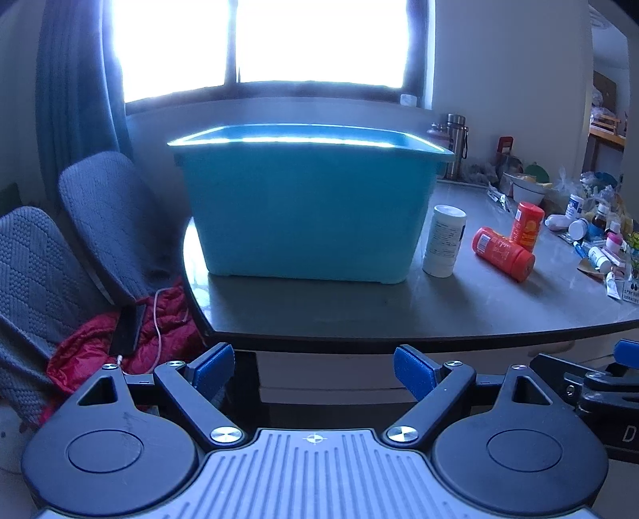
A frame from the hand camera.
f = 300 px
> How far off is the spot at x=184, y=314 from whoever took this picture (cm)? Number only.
69.6
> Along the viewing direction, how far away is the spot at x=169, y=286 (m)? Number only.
0.878
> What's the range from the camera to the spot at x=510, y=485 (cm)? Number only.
3.7
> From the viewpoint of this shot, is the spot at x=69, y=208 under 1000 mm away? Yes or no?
yes
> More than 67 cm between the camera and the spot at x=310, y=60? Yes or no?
yes
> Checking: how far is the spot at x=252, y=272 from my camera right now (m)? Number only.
0.380
